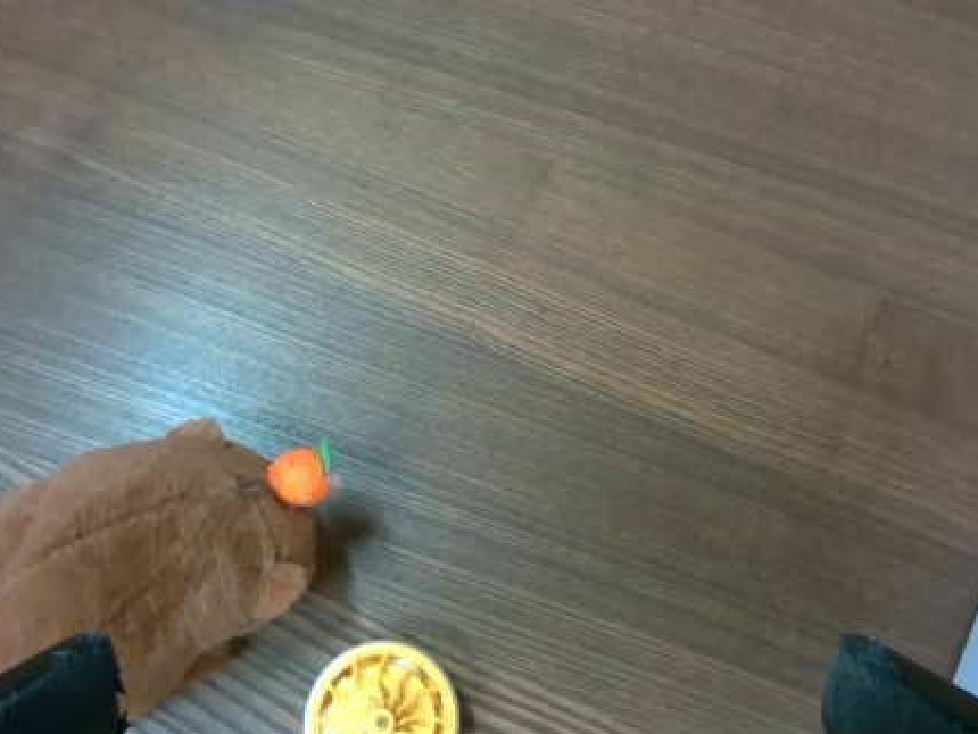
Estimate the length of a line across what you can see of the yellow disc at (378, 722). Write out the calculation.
Physical size ≈ 5.0 cm
Endpoints: (305, 722), (458, 722)
Size in the image = 458 − 305 = 153 px
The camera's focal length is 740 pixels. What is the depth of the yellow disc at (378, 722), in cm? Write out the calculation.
Depth = focal length × physical size / size in the image = 740 × 5.0 / 153 = 24.2 cm
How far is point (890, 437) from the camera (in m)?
0.32
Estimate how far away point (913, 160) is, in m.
0.37
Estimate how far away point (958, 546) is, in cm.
30.2
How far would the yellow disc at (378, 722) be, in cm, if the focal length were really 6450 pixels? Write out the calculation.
Depth = focal length × physical size / size in the image = 6450 × 5.0 / 153 = 210.8 cm
